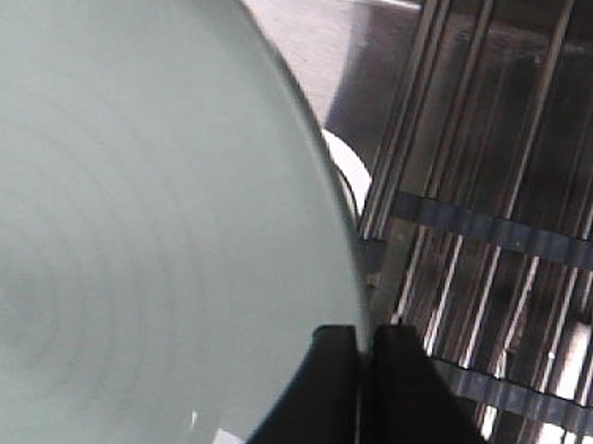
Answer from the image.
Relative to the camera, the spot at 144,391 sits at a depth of 161 mm.
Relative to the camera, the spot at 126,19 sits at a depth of 144 mm.
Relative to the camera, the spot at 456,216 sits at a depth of 347 mm.
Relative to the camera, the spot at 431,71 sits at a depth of 334 mm.
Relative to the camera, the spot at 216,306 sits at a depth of 150 mm.
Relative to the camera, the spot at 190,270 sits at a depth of 151 mm.
